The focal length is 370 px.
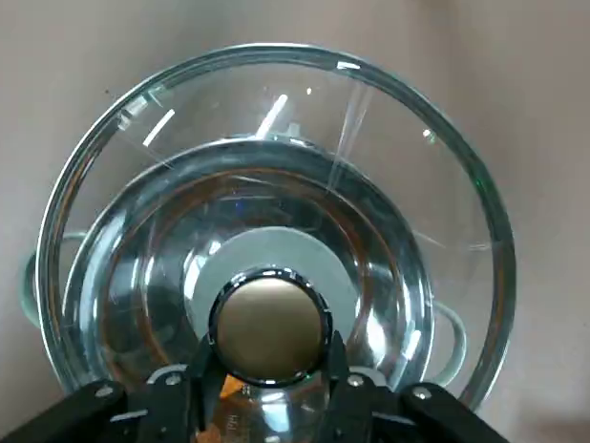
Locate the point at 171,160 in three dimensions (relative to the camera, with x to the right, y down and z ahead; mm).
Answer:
(-63, -31, 188)

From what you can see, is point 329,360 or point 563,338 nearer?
point 329,360

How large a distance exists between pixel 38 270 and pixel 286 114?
230 millimetres

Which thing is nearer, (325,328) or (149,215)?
(325,328)

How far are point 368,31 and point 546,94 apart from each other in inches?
8.15

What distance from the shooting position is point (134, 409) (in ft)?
0.330

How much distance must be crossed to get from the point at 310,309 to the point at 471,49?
0.381 metres

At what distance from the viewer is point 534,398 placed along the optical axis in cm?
40.5

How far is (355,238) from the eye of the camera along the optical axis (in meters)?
0.203

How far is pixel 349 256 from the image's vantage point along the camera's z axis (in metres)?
0.203

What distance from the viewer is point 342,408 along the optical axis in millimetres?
92

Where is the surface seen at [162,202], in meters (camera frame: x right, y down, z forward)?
(-0.069, -0.010, 0.194)

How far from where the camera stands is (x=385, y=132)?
348 mm

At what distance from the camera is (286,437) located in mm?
188

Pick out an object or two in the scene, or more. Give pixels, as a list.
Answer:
- glass lid (274, 61)

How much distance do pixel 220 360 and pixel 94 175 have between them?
265 mm

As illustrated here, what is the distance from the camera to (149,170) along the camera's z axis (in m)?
0.188

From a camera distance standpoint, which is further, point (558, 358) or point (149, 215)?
point (558, 358)
